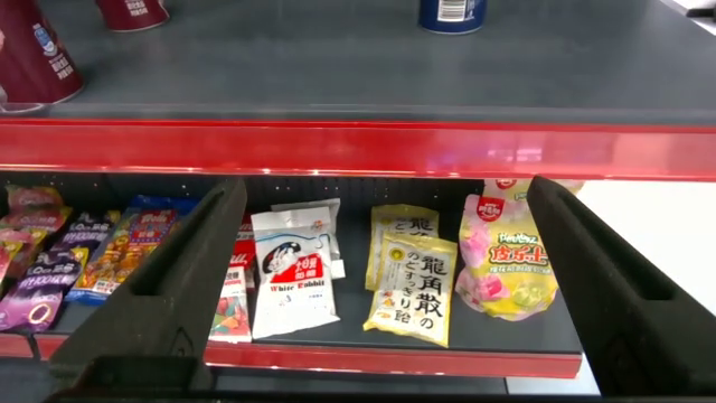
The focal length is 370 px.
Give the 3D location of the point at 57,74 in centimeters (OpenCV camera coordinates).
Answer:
(-22.4, -9.6, 27.4)

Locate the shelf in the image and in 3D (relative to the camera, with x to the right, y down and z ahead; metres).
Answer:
(335, 67), at (-0.021, -0.115, 0.314)

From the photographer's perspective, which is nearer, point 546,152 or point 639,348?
point 639,348

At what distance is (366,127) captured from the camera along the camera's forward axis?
251 mm

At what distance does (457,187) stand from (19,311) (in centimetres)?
79.4

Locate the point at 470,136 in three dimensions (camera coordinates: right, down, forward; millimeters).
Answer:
(75, -45, 251)

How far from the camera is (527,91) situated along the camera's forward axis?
0.278m

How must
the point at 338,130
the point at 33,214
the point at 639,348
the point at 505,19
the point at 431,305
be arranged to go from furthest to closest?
the point at 33,214 > the point at 431,305 > the point at 505,19 > the point at 338,130 > the point at 639,348

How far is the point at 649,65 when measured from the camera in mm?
306

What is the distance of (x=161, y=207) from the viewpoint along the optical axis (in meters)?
0.738

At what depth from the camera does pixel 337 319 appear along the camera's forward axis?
0.592 metres

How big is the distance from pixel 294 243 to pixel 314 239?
3.6 centimetres

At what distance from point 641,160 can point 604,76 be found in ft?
0.260

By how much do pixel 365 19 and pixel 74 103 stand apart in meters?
0.278

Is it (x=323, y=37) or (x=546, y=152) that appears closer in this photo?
(x=546, y=152)

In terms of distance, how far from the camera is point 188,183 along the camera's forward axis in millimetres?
750

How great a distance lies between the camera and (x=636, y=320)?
0.079m

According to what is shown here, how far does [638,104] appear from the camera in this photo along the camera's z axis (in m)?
0.261
